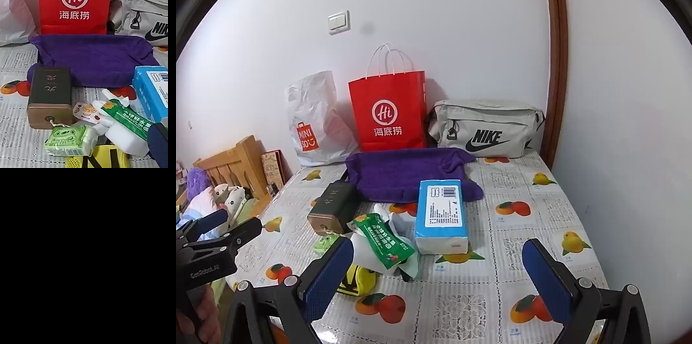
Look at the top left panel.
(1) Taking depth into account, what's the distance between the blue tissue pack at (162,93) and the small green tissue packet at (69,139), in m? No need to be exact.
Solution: It's about 0.21 m.
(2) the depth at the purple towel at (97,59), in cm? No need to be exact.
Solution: I'd say 54 cm.
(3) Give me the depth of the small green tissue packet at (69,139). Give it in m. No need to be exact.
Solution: Estimated at 0.28 m.
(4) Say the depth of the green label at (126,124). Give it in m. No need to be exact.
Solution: It's 0.29 m away.
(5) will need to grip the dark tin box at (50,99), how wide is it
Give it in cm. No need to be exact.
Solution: Somewhere near 8 cm.
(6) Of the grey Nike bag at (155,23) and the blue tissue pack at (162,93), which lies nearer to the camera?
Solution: the blue tissue pack
